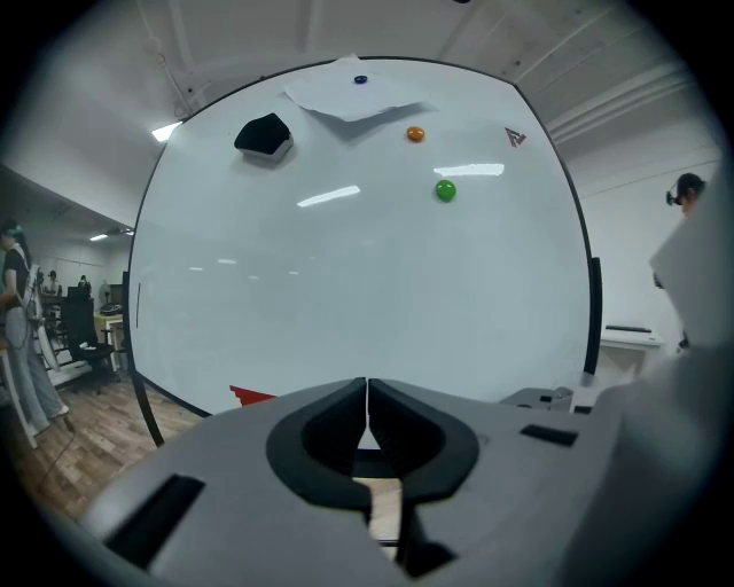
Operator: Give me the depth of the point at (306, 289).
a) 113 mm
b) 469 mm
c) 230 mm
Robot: c
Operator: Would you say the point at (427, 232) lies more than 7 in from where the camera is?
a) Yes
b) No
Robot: a
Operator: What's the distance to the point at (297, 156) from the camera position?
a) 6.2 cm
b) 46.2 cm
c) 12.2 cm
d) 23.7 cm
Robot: d
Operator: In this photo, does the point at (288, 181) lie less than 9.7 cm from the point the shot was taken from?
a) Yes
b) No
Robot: b
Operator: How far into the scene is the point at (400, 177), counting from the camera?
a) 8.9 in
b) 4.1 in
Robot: a
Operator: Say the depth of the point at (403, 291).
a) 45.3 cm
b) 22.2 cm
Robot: b
